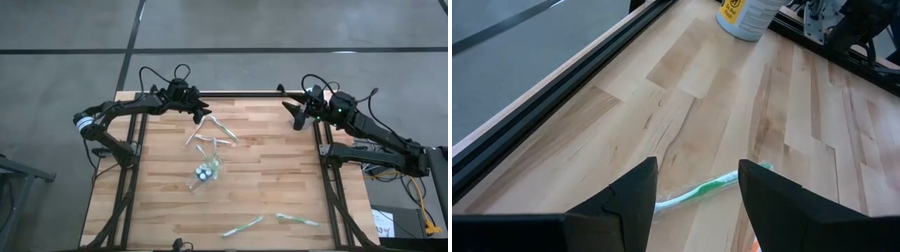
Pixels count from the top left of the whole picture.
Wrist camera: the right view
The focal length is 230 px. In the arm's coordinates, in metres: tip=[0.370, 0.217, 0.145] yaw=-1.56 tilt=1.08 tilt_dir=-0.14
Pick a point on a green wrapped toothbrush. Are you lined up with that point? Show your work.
Green wrapped toothbrush: pixel (712, 188)
Spot straight below the gripper: (652, 239)
Gap right in the image ≈ 0.063 m
Gap up in the image ≈ 0.054 m
Image right, in the arm's axes = (cos(yaw), sin(yaw)) = (cos(-1.56), sin(-1.56)) = (0.011, -1.000)
Image up, in the arm's axes = (-sin(yaw), cos(yaw)) = (1.000, 0.011)
Move = gap right * image right + gap up * image up = 0.063 * (0.011, -1.000) + 0.054 * (1.000, 0.011) = (0.055, -0.062) m
Target = tip + move = (0.370, 0.217) + (0.055, -0.062) = (0.425, 0.155) m
Distance to move = sqrt(0.055^2 + (-0.062)^2) = 0.083 m
Lined up (within 0.02 m)? 0.083 >= 0.02, so no
